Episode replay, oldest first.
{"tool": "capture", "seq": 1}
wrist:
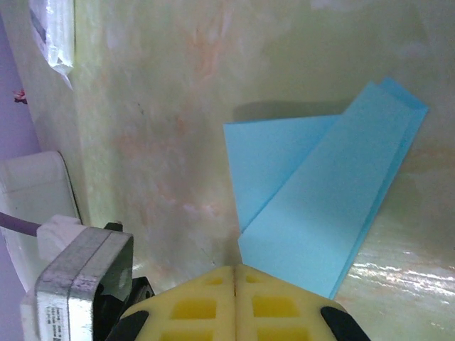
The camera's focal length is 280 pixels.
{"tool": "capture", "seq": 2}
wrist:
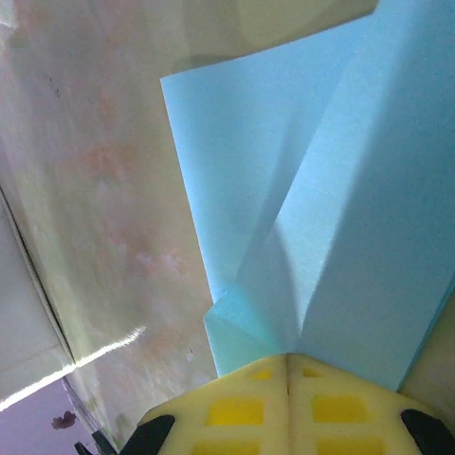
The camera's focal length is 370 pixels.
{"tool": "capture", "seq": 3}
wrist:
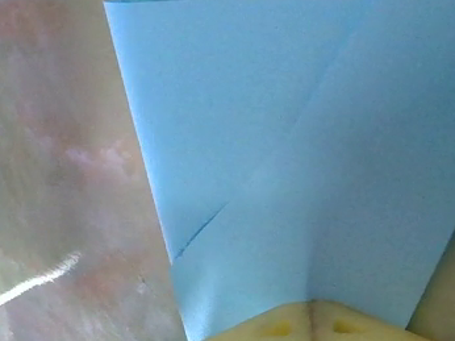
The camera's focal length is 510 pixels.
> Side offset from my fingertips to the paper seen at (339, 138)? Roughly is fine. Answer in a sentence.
That's 3 mm right.
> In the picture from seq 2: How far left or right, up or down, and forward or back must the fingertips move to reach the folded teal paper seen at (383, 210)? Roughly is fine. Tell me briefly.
15 mm right, 49 mm up and 13 mm back, gripper frame.
